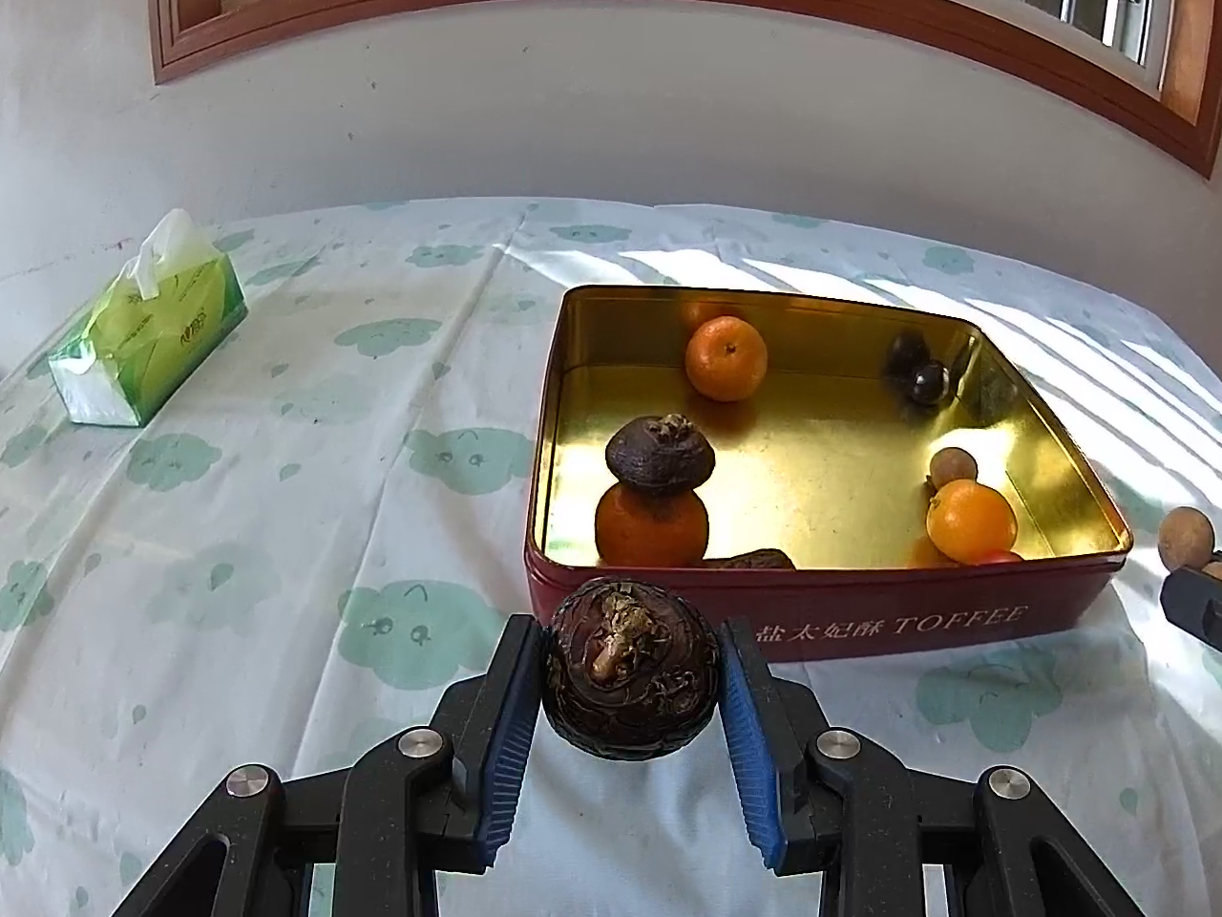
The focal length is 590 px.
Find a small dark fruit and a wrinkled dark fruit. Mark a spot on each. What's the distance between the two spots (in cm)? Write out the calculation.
Small dark fruit: at (928, 382), depth ≈ 29.8 cm
Wrinkled dark fruit: at (659, 454), depth ≈ 19.0 cm
Difference across the image ≈ 16.6 cm
Depth difference = 29.8 - 19.0 = 10.8 cm
Straight-line distance = sqrt(difference across the image^2 + depth difference^2) = sqrt(16.6^2 + 10.8^2) = 19.8 cm
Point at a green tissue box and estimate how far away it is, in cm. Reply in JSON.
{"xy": [147, 338], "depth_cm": 26.3}
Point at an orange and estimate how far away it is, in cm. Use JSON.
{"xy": [652, 525], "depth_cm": 19.5}
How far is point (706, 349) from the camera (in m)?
0.277
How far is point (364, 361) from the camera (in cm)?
31.5
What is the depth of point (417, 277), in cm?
39.9
